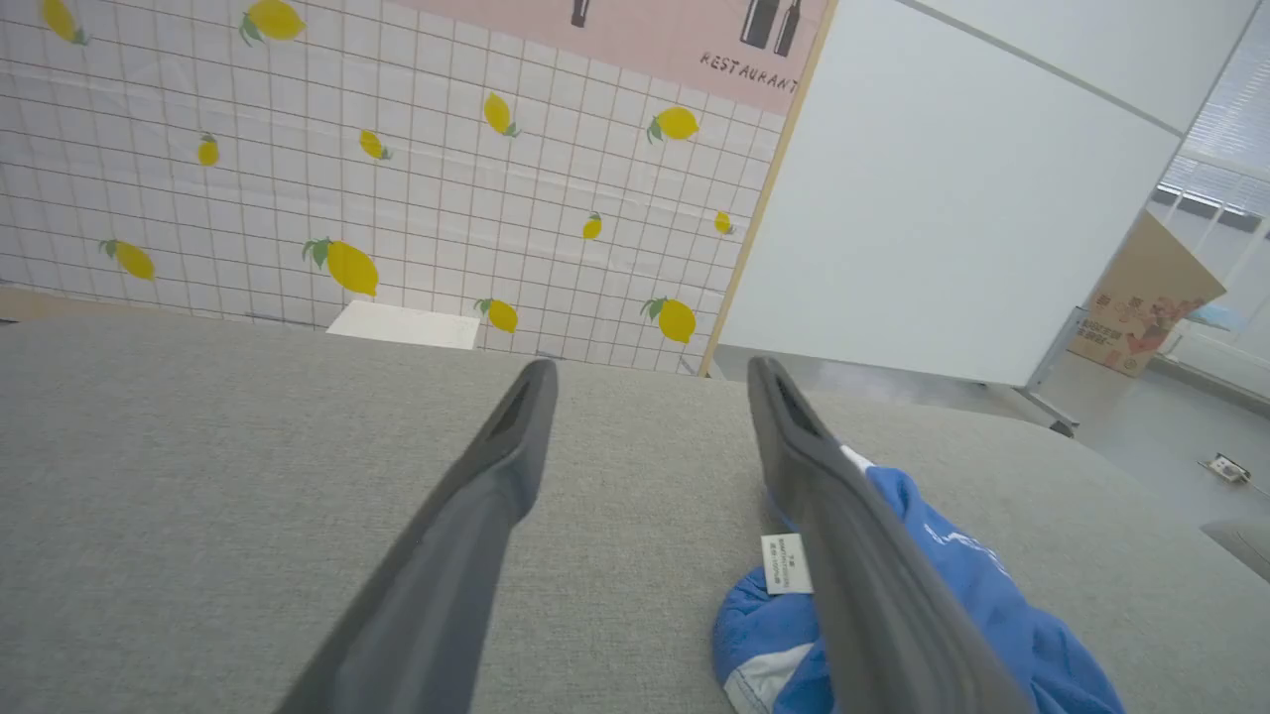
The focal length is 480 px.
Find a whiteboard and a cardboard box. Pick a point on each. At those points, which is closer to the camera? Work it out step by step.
Whiteboard: at (967, 177), depth ~ 109.6 cm
Cardboard box: at (1157, 284), depth ~ 199.2 cm
Compare the depths: 109.6 < 199.2
Answer: whiteboard
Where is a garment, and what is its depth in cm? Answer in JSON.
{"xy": [769, 646], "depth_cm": 19.7}
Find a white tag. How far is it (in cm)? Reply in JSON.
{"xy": [787, 573], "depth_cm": 22.4}
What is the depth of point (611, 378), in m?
0.423
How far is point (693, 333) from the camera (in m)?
0.985
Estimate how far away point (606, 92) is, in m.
0.756
